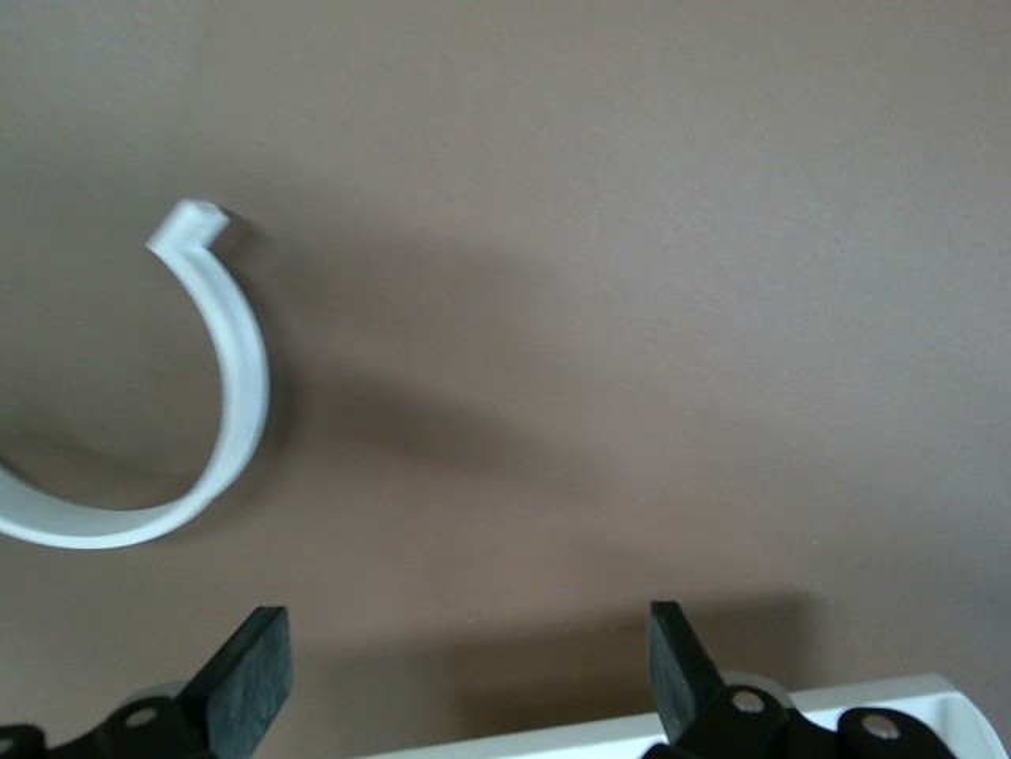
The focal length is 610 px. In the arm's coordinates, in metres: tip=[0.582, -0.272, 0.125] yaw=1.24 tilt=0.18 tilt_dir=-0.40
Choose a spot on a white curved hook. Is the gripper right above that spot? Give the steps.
White curved hook: pixel (37, 517)
Where the gripper would land: (491, 450)
Error right in the image ≈ -0.208 m
Error up in the image ≈ -0.023 m
Image right, in the arm's axes = (cos(yaw), sin(yaw)) = (cos(1.24), sin(1.24)) = (0.325, 0.946)
Image up, in the arm's axes = (-sin(yaw), cos(yaw)) = (-0.946, 0.325)
Move = error right × image right + error up × image up = -0.208 × (0.325, 0.946) + (-0.023) × (-0.946, 0.325) = (-0.046, -0.204) m
New position = tip + move = (0.582, -0.272) + (-0.046, -0.204) = (0.536, -0.476) m
Distance to move = √((-0.046)² + (-0.204)²) = 0.209 m
Lined up (within 0.02 m)? 0.209 ≥ 0.02, so no
